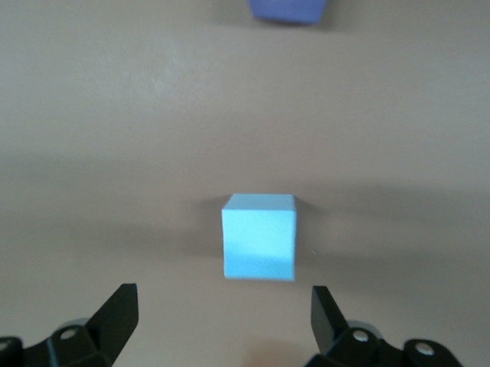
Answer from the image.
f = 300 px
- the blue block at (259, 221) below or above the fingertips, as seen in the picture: above
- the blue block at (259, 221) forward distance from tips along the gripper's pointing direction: 0.07m
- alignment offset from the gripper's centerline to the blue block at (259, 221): right by 0.02m, up by 0.02m
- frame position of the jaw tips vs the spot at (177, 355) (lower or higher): higher
